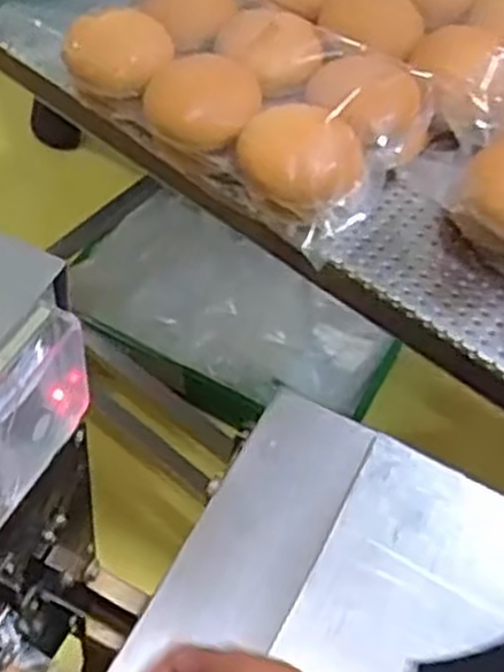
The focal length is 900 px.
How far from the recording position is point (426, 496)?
680 millimetres

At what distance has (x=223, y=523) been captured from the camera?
2.131 ft

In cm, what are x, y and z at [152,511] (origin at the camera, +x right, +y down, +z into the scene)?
(-17.1, 29.8, 151.7)

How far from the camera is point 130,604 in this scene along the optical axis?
702 millimetres

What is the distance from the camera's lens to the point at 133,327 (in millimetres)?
1693

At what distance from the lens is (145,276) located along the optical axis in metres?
1.677

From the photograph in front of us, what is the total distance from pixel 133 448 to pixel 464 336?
86.3 cm

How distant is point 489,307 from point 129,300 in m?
1.035

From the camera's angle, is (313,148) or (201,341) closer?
(313,148)

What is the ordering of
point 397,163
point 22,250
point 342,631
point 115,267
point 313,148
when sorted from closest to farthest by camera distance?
point 22,250 < point 342,631 < point 313,148 < point 397,163 < point 115,267

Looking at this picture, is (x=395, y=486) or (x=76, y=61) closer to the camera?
(x=395, y=486)

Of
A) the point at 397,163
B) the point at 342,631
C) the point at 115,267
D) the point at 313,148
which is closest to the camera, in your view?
the point at 342,631

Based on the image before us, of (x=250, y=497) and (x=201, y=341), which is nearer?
(x=250, y=497)

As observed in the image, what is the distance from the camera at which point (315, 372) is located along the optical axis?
5.487ft

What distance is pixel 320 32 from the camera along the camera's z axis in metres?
0.784

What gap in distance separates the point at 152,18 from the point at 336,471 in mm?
423

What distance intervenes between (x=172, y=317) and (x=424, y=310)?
1.014 m

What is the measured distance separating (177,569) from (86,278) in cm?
108.9

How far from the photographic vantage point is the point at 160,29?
77.4 centimetres

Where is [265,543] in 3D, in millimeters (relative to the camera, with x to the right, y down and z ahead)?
(9, 149, 651)

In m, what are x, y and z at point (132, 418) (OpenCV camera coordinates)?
(-0.196, 0.135, 1.454)

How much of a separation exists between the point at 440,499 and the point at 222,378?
987 mm

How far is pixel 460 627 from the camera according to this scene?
0.627 m
